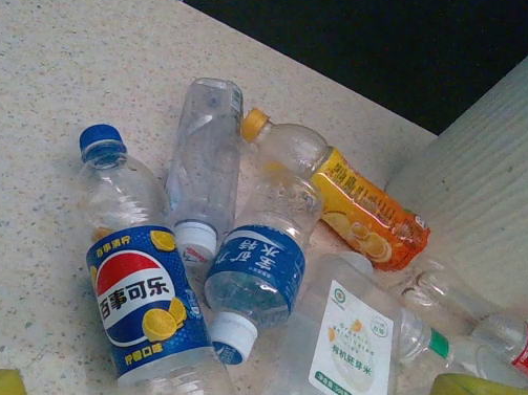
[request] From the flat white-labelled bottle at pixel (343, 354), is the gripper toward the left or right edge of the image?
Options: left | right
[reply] left
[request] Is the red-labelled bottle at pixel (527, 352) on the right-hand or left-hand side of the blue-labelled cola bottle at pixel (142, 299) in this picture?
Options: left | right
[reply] right
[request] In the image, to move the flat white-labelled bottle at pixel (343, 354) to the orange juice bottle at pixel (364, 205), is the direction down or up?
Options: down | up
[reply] up
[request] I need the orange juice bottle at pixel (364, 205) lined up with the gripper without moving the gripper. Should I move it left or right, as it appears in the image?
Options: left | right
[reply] left
